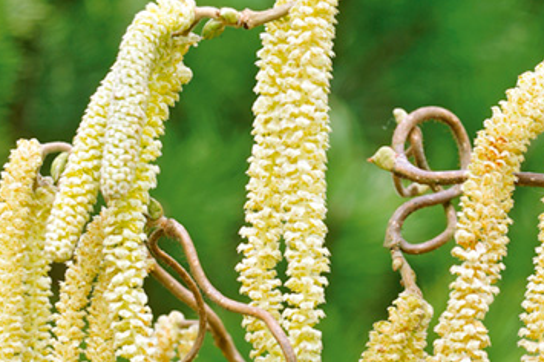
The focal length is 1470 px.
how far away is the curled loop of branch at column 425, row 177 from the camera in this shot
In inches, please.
Maybe 7.4 inches.

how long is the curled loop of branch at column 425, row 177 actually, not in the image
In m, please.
Estimated 0.020 meters.

